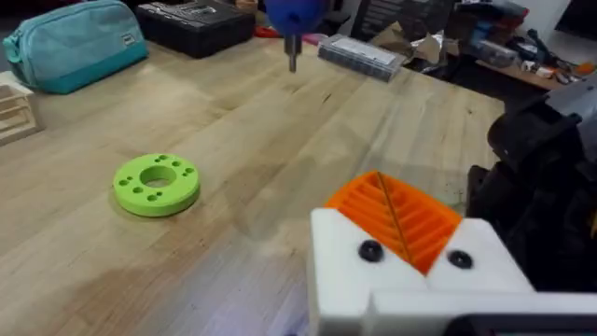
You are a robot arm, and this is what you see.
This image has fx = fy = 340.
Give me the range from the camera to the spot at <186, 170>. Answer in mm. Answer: 391 mm
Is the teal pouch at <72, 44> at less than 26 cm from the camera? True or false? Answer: false
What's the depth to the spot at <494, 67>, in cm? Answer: 173.2 cm
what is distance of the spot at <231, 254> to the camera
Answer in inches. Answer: 13.2 in
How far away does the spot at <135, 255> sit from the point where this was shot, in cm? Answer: 31.5 cm
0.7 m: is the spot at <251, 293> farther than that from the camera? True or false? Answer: false
